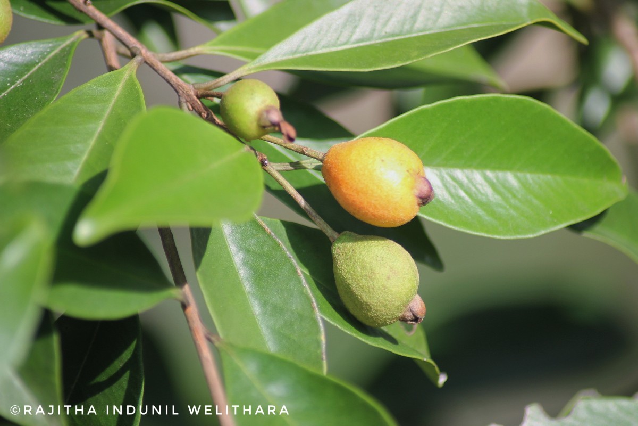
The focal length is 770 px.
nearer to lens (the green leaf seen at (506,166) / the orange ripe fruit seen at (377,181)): the orange ripe fruit
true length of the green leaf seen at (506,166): 7.6 centimeters
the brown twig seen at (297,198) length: 3.0 centimeters
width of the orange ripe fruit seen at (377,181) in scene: 2.1 centimeters
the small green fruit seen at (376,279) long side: 2.9 centimeters
